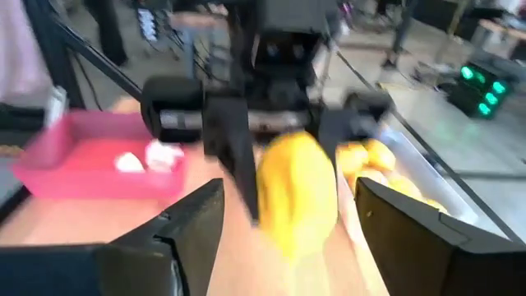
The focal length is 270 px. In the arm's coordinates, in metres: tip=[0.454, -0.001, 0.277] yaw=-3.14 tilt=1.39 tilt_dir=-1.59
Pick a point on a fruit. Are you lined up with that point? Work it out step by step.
Fruit: pixel (294, 173)
Where the gripper would land if it went straight down: (277, 247)
Error right in the picture ≈ 0.006 m
Error up in the picture ≈ 0.022 m
Picture right, in the arm's axes = (cos(yaw), sin(yaw)) = (cos(-3.14), sin(-3.14)) = (-1.000, -0.002)
Picture up, in the arm's axes = (-sin(yaw), cos(yaw)) = (0.002, -1.000)
Move = error right × picture right + error up × picture up = 0.006 × (-1.000, -0.002) + 0.022 × (0.002, -1.000) = (-0.006, -0.022) m
Goal = tip + move = (0.454, -0.001) + (-0.006, -0.022) = (0.448, -0.023) m
Distance to move = √((-0.006)² + (-0.022)²) = 0.023 m
Lined up (within 0.02 m)? 0.023 ≥ 0.02, so no
